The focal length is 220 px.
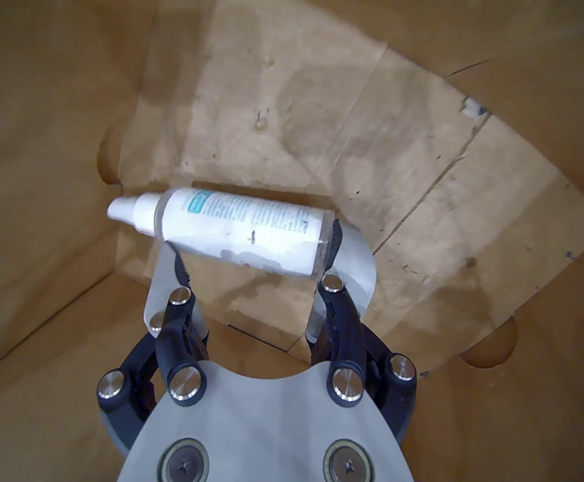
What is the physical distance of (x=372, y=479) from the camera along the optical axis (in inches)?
2.57

